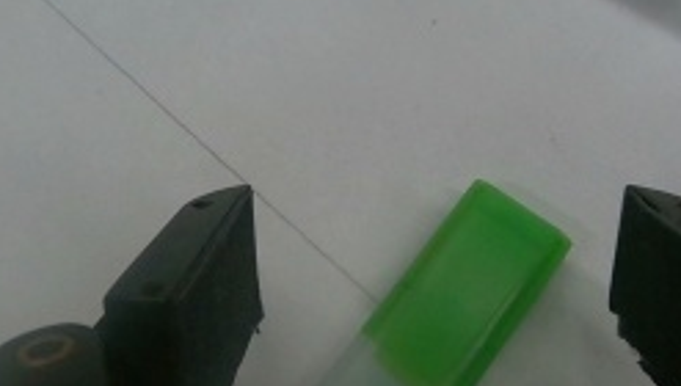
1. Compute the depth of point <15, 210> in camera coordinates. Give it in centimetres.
15.0
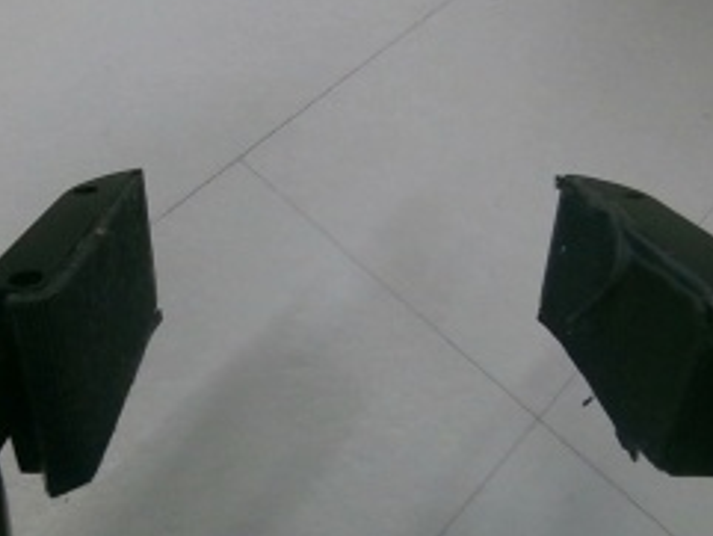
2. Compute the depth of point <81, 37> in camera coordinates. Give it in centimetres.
17.6
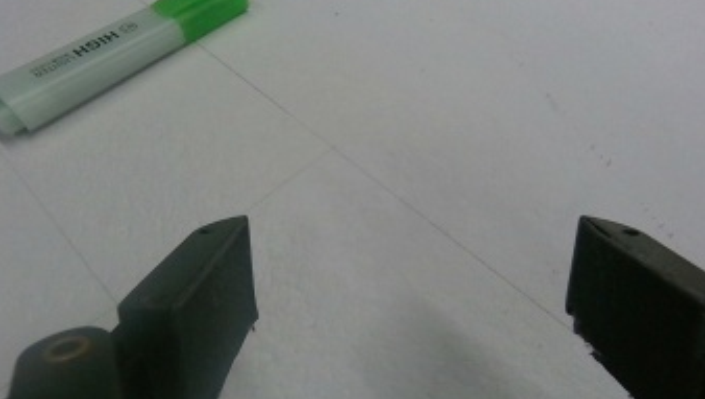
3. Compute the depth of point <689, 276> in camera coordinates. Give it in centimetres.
6.9
